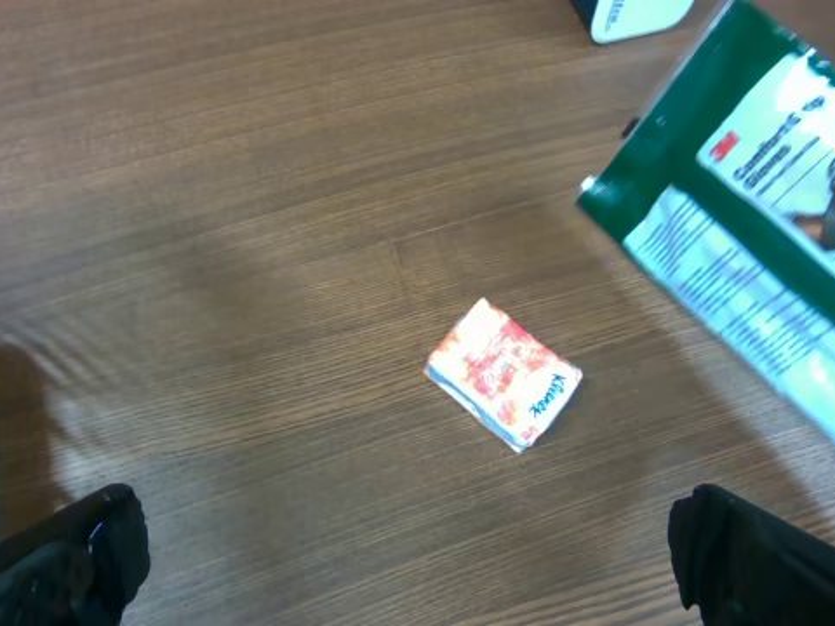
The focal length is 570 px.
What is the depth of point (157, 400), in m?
0.322
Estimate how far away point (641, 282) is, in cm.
36.9
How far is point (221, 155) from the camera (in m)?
0.381
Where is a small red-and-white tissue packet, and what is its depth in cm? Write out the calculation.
Location: (494, 367)
Edges: (451, 330), (555, 417)
Span in the image = sqrt((555 - 451)^2 + (417 - 330)^2) = 136 px
Real span ≈ 7.4 cm
Depth = focal length * real span / span in the image = 570 * 7.4 / 136 = 31.0 cm
